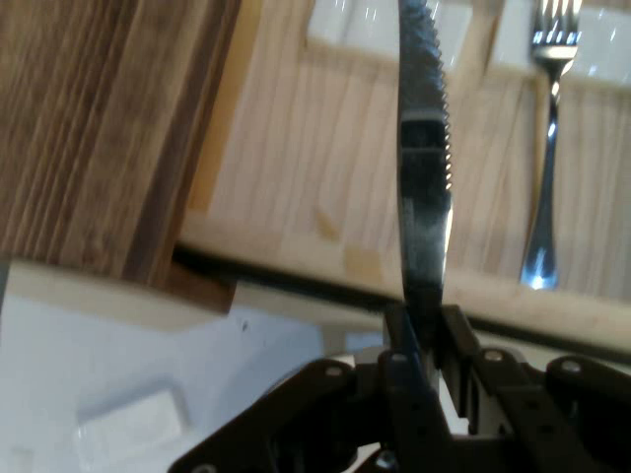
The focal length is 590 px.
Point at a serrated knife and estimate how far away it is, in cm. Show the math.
Pixel: (424, 187)
Edge pixels: (397, 170), (450, 170)
Apparent size = 450 − 397 = 53 px
True size ≈ 1.4 cm
Depth = focal length × true size / apparent size = 590 × 1.4 / 53 = 15.6 cm
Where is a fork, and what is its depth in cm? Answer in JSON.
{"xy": [549, 148], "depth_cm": 38.3}
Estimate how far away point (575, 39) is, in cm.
37.0
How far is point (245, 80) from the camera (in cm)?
41.8
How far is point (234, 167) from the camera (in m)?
0.407
